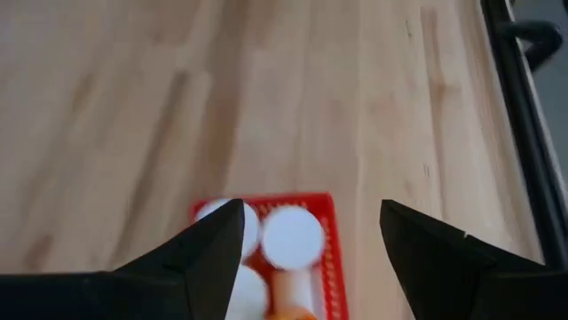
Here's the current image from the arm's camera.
A gripper closing on the white cap at (x=293, y=234) needs an opening of about 4 cm.
Relative to the camera, the slotted red basket sits at a depth of 23 cm.
distance from the white cap at (x=293, y=234) to the slotted red basket at (x=316, y=203) is roughly 4 cm
